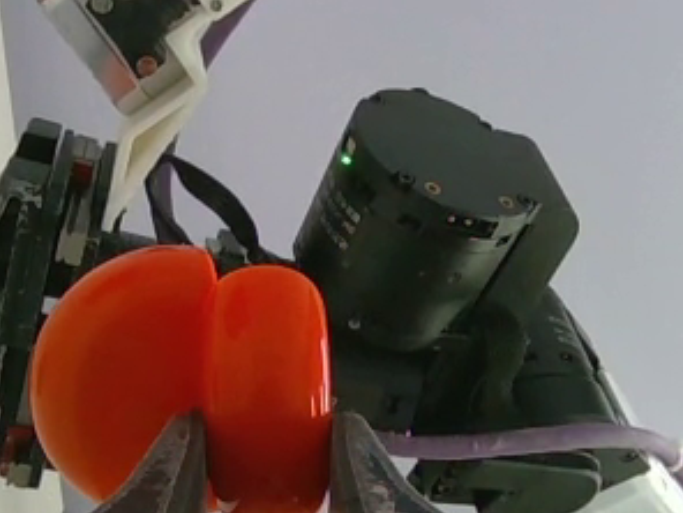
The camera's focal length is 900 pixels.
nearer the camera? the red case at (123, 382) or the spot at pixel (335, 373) the red case at (123, 382)
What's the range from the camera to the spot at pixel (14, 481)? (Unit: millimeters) 263 mm
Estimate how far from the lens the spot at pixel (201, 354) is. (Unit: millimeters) 144 mm
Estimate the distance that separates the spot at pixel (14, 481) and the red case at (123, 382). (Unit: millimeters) 145 mm
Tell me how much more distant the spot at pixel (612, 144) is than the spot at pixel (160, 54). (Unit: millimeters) 625 mm
